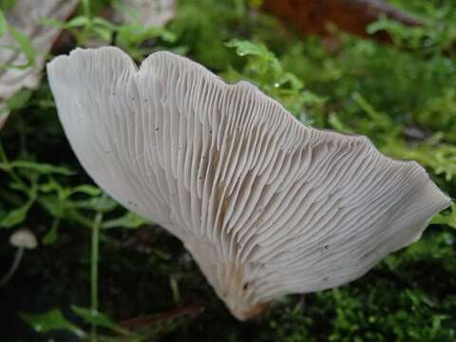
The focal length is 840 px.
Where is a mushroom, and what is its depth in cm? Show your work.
Location: (238, 175)
Edge pixels: (50, 86), (404, 246)
Apparent size = sqrt((404 - 50)**2 + (246 - 86)**2) = 388 px
True size ~ 5.5 cm
Depth = focal length * true size / apparent size = 840 * 5.5 / 388 = 11.9 cm
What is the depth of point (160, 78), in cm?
11.0
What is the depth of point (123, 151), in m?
0.12
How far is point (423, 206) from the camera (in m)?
0.12
